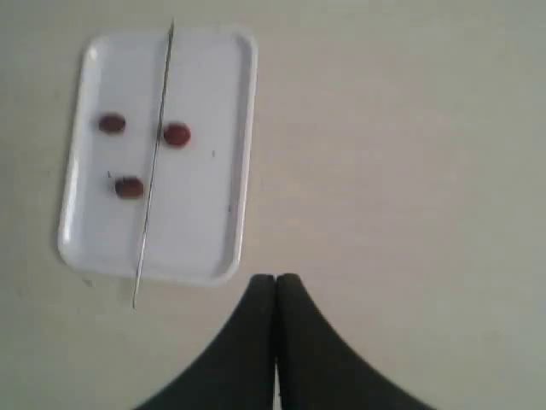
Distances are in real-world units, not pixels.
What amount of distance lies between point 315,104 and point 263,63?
0.226ft

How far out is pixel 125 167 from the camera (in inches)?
17.15

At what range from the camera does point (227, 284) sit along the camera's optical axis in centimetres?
39.0

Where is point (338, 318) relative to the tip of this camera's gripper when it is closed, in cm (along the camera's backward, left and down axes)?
(-24.3, -5.6, 7.8)

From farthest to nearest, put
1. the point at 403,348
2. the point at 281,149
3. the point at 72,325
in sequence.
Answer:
the point at 72,325
the point at 281,149
the point at 403,348

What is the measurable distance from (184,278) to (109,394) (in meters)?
0.137

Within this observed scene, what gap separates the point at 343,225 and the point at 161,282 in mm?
183

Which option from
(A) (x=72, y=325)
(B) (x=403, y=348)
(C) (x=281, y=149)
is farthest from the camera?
(A) (x=72, y=325)

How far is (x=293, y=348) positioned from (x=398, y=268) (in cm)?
29.8

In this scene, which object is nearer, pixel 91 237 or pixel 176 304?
pixel 176 304

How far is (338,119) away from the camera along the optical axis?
1.271 ft

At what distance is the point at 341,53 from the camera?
39.7 centimetres

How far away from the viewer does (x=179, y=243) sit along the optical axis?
0.408 m

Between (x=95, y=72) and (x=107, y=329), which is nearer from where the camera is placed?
(x=107, y=329)

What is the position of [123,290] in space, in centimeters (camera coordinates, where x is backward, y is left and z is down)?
(-42.0, 14.7, 10.2)

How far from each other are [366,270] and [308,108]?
6.15 inches

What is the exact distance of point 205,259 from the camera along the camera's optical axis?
1.312 feet

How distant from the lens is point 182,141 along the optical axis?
406mm

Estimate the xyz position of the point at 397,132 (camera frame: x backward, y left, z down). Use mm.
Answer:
(-371, -111, -49)

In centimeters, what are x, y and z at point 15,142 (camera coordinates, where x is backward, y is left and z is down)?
(-48.1, 29.0, -5.2)

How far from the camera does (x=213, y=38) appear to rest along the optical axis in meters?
0.434

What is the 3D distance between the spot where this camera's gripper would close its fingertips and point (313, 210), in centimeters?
26.3

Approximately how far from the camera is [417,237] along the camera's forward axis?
355mm

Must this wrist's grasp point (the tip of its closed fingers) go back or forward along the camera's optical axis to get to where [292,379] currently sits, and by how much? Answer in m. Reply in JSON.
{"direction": "back", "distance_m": 0.052}

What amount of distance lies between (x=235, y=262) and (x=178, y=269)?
0.062 metres

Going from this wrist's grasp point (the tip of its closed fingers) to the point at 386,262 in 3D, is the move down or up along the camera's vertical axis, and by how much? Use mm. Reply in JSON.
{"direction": "down", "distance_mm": 30}
